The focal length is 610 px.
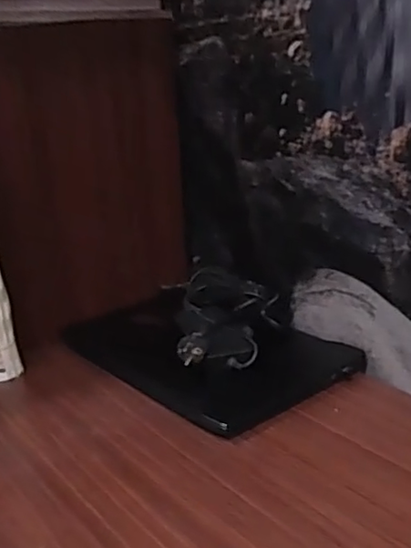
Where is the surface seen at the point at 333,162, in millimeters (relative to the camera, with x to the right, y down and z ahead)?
(160, -137, 797)

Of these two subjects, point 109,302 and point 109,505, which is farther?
point 109,302

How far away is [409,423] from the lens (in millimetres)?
694

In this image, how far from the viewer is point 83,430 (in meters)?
0.698

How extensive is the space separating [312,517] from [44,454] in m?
0.300

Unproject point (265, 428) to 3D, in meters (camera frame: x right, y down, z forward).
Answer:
(0.070, 0.179, 0.697)

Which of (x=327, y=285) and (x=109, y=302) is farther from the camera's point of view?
(x=109, y=302)

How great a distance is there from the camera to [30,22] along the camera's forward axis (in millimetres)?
857

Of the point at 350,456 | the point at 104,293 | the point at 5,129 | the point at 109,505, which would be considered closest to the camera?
the point at 109,505

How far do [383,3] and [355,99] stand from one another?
4.00 inches

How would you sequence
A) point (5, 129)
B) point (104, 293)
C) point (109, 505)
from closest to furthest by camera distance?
point (109, 505)
point (5, 129)
point (104, 293)

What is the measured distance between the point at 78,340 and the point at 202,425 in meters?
0.291

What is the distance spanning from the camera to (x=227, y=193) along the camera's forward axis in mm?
1000

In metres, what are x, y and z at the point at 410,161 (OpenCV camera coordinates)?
(0.230, -0.123, 0.711)

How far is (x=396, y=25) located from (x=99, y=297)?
1.779ft

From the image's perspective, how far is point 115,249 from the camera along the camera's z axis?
0.970 m

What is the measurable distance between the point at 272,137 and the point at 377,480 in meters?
0.478

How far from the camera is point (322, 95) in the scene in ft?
2.576

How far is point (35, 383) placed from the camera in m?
0.825

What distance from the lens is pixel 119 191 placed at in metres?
0.977

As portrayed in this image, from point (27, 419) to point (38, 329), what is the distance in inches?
6.91

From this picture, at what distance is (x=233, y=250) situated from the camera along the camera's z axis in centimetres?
101.7

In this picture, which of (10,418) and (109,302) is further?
(109,302)
